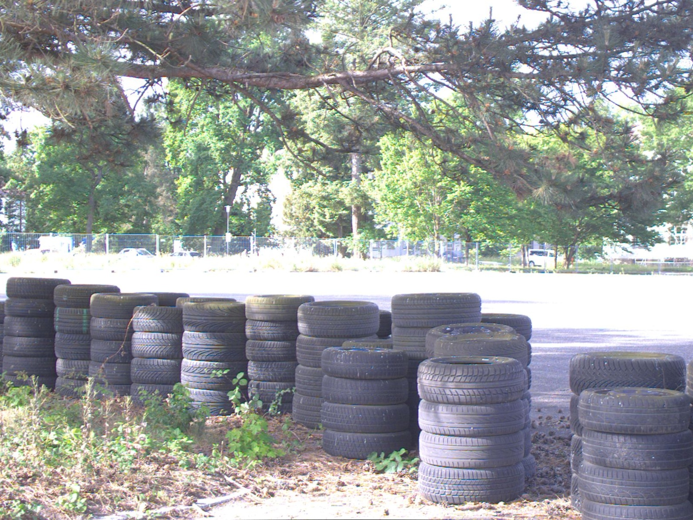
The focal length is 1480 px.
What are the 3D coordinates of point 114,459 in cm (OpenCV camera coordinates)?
(-136, 116, 870)

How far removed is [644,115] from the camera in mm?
10577

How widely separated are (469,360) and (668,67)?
2762 mm

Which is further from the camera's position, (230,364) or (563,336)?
(563,336)

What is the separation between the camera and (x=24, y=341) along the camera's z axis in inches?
562

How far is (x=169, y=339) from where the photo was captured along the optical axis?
13.0 metres

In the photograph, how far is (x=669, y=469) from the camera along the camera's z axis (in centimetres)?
740

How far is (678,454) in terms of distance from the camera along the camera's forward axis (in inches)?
292

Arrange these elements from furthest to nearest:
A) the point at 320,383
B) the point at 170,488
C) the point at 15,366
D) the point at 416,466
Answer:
the point at 15,366
the point at 320,383
the point at 416,466
the point at 170,488

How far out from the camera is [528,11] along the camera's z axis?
12.0 m

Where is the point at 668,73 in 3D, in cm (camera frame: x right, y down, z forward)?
(218, -126, 1006)

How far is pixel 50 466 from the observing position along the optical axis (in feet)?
27.8

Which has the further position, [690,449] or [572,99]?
[572,99]

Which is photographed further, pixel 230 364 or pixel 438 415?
pixel 230 364

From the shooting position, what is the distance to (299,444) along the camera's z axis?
34.6 feet

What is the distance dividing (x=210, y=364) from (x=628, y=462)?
18.6 ft

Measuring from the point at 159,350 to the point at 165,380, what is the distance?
0.88 feet

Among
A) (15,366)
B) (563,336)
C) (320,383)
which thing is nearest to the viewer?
(320,383)

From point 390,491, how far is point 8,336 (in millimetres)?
6621

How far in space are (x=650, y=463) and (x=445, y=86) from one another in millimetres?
4280

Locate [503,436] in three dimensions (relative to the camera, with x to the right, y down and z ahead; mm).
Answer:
(898, 999, 8468)

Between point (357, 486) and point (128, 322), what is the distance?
4631 mm

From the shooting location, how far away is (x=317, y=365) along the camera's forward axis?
11.7 m
